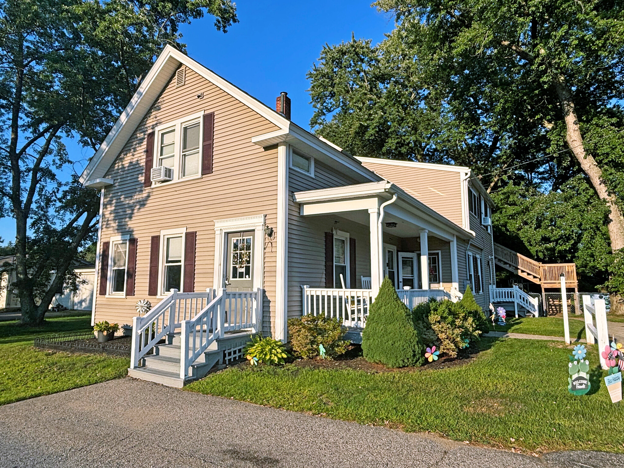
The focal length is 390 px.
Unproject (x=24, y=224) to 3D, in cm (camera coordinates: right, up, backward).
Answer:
(-1196, 40, -1605)

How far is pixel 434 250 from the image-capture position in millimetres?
14484

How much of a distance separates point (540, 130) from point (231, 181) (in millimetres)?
22018

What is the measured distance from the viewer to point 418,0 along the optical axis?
19.7 meters

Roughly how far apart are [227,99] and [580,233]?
739 inches

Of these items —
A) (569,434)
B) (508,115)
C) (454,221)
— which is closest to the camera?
(569,434)

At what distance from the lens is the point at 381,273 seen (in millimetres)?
7617

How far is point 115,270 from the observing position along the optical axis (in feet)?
35.5

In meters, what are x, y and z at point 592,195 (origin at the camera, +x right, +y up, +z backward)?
(13.95, 1.93, -19.19)

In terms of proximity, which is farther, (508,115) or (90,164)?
(508,115)

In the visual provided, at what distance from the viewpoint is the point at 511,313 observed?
1894cm

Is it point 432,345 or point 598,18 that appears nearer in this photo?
point 432,345

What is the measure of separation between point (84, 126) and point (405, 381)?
55.5 feet

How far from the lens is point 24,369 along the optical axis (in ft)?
23.8

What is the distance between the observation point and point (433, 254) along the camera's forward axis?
1455cm

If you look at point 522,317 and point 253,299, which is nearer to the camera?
point 253,299

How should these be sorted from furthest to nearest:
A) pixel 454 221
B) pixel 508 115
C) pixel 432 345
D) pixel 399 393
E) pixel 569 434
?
pixel 508 115 → pixel 454 221 → pixel 432 345 → pixel 399 393 → pixel 569 434

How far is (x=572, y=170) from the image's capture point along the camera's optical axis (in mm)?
24594

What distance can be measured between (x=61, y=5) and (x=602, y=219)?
25.6 metres

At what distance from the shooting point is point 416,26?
21.3 metres

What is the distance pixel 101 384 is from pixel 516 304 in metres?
17.2

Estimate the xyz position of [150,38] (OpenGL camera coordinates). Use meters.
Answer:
(-7.41, 8.96, -17.64)

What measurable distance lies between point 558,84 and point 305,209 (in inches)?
685
